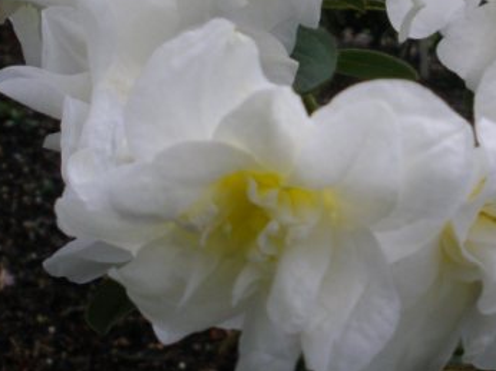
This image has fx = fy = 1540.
- the spot at (373,166) distance from lens (meters): 0.233
- the white flower at (267,206) distance from lens (meters): 0.239
- the spot at (304,182) distance from lens (meters): 0.239
- the spot at (436,262) distance from lens (meters): 0.244
- the spot at (336,363) distance from lens (meters): 0.233
